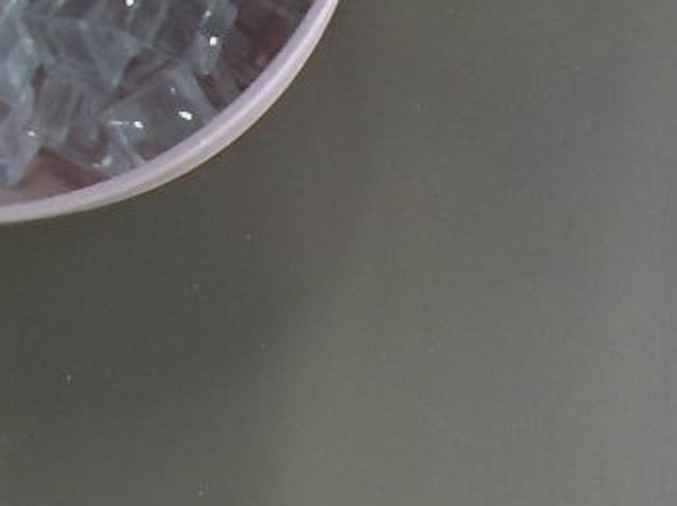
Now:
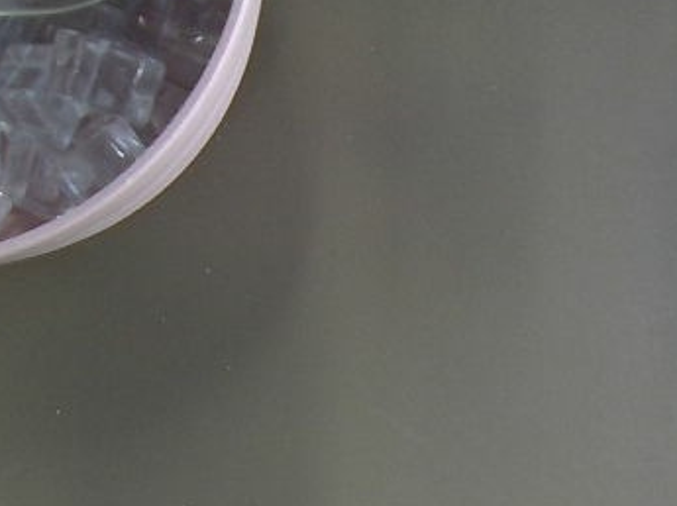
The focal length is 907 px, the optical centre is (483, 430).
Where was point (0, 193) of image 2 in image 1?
[33, 133]
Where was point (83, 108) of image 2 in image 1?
[136, 47]
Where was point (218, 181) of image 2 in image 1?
[268, 139]
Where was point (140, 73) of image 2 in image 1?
[208, 15]
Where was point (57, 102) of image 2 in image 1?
[110, 38]
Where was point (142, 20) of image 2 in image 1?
out of view
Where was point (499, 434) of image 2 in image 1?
[548, 442]
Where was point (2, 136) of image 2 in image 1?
[40, 68]
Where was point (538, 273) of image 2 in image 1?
[606, 273]
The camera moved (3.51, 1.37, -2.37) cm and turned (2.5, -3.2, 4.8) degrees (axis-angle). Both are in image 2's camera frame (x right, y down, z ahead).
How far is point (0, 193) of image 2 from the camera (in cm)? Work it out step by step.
Match in image 1: (33, 133)
Lens distortion: small
Without the rotation = (33, 133) rotated by (-2.5, 3.2, -4.8) degrees = (79, 218)
Disparity in x = 79 - 0 = 79 px
Pixels from centre = 79 - 483 = -404 px
Depth = (focal length * move right - pixels from centre * move ahead) / disparity = (907 * 3.51 - (-404) * (-2.37)) / 79 = (3183.57 - 957.48) / 79 = 2226.09 / 79 = 28.2 cm
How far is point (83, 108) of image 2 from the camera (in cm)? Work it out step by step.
Match in image 1: (136, 47)
Lens distortion: small
Without the rotation = (136, 47) rotated by (-2.5, 3.2, -4.8) degrees = (170, 127)
Disparity in x = 170 - 83 = 87 px
Pixels from centre = 170 - 483 = -313 px
Depth = (focal length * move right - pixels from centre * move ahead) / disparity = (907 * 3.51 - (-313) * (-2.37)) / 87 = (3183.57 - 741.81) / 87 = 2441.76 / 87 = 28.1 cm
